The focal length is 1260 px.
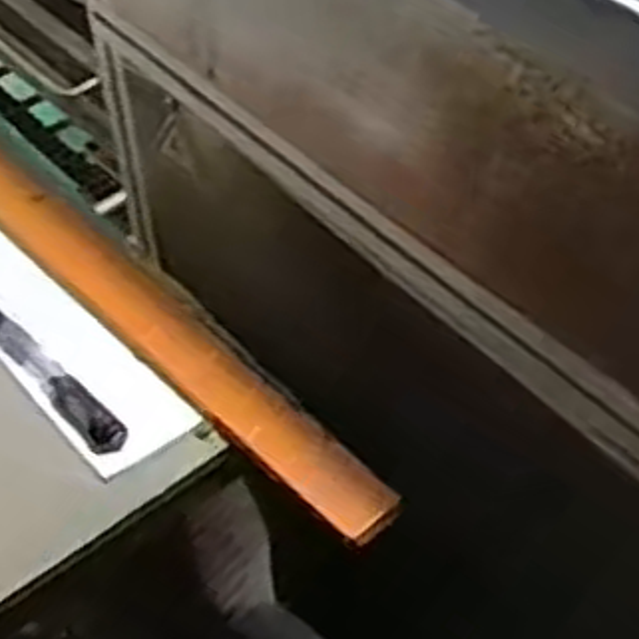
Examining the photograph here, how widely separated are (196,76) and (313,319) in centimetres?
27.5

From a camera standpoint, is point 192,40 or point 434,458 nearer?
point 192,40

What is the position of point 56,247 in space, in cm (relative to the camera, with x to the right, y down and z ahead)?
(-15.2, -4.1, 73.7)

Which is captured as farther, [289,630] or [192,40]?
[289,630]

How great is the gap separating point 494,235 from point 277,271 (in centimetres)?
35.1

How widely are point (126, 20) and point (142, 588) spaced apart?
34.6 centimetres

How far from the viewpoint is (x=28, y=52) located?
1336mm

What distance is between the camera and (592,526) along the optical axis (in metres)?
1.03

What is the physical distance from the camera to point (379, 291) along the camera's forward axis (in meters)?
0.89

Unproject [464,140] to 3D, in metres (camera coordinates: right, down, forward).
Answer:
(0.059, -0.073, 0.512)

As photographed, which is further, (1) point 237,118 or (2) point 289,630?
(2) point 289,630

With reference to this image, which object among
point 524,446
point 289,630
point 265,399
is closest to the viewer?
point 265,399

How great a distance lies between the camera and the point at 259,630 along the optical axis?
78.2cm

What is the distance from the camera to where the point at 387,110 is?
0.55 m

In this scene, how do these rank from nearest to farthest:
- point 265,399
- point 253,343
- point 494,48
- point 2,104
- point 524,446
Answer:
point 494,48, point 265,399, point 253,343, point 524,446, point 2,104

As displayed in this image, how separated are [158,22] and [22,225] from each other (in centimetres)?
16.2

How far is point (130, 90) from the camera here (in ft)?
2.49

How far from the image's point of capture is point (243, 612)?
788mm

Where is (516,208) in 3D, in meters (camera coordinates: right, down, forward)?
(0.080, -0.045, 0.509)

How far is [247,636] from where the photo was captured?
78.9cm

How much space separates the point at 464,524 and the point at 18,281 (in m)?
0.46

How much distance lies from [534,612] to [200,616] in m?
0.36

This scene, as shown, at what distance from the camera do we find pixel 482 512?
101.5 cm
